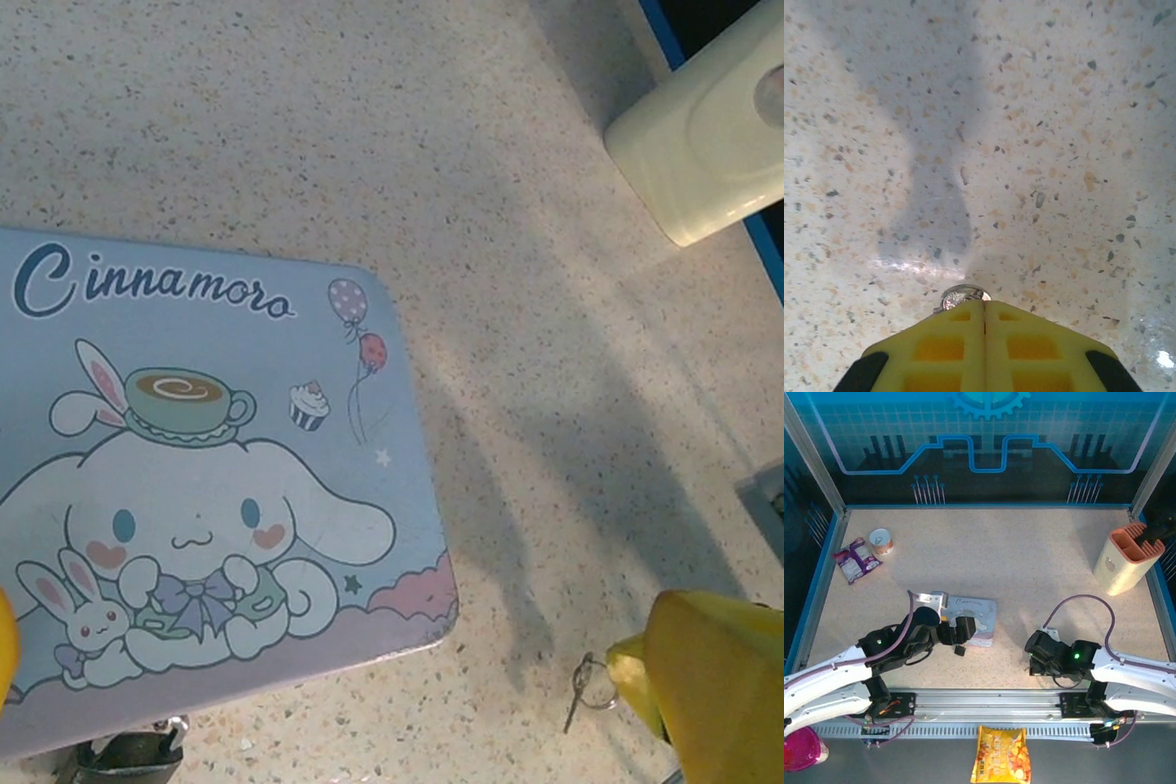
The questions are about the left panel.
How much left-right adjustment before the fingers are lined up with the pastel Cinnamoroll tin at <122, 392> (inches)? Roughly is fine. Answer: left: 2
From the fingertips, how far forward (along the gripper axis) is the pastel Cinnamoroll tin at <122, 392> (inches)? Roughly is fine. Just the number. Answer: 3
